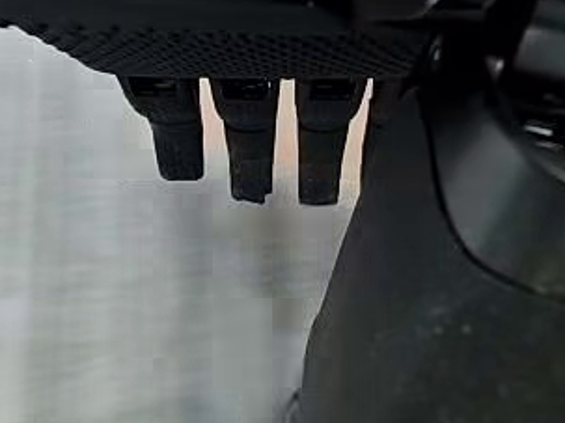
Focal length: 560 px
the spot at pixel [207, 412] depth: 0.506 m
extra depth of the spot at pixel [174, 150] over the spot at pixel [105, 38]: 0.099 m
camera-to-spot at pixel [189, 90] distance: 0.135 m
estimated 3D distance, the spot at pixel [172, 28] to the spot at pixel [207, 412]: 0.483 m
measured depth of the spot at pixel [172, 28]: 0.068 m
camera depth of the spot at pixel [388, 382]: 0.068 m
